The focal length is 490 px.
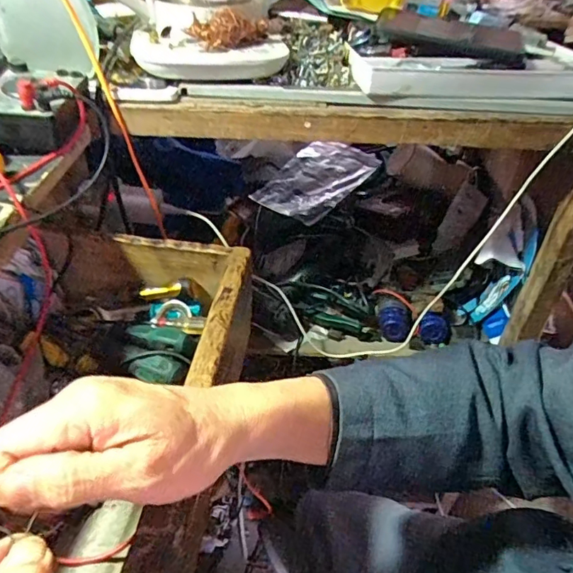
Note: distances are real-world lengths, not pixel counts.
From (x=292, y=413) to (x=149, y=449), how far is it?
92 millimetres

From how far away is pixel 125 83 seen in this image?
1.637 feet

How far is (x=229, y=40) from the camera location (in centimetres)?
50.2

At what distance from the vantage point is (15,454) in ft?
0.729

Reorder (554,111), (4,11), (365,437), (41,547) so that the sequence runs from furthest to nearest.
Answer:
(554,111) > (4,11) > (365,437) > (41,547)

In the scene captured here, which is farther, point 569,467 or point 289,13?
point 289,13

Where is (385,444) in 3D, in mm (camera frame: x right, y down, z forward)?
(64, 103, 322)

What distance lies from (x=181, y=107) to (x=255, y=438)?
35.8cm

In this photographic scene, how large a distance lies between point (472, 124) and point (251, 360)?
45.9 cm

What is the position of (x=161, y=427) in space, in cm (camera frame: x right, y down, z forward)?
(-6.1, 6.8, 23.9)

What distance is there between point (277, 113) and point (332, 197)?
13.92 inches

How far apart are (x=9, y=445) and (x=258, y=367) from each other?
1.823 feet

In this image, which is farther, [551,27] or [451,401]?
[551,27]

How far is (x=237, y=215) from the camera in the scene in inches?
34.08

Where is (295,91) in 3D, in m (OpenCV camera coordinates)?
(0.010, -0.205, 0.509)

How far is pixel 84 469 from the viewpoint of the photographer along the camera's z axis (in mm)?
221

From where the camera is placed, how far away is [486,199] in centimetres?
82.5

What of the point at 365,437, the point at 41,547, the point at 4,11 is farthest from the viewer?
the point at 4,11

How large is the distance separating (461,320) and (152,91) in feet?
1.863

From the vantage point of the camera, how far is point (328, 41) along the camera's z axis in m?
0.567

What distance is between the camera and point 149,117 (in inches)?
19.65

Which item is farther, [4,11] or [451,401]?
[4,11]

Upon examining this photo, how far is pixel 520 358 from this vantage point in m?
0.357
